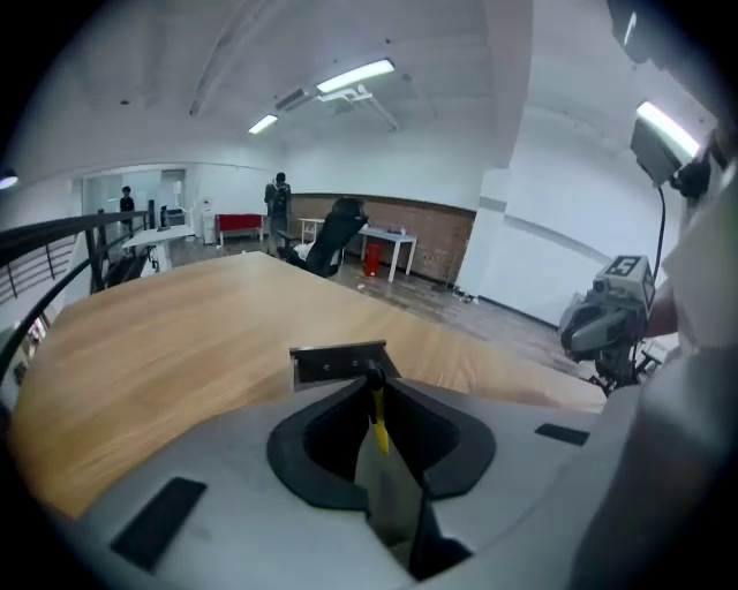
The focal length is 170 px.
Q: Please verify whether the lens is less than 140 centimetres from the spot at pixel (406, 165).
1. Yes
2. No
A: 2. No
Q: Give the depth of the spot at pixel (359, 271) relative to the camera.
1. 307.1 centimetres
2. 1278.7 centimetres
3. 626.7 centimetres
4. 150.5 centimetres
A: 1. 307.1 centimetres
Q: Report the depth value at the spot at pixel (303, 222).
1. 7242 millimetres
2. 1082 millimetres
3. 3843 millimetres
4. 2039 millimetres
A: 3. 3843 millimetres
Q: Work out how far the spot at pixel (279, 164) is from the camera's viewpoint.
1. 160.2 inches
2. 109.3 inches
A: 1. 160.2 inches
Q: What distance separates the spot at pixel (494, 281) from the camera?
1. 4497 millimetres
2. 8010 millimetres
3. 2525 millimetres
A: 3. 2525 millimetres
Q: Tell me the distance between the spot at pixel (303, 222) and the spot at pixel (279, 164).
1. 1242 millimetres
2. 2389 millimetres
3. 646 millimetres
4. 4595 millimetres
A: 2. 2389 millimetres
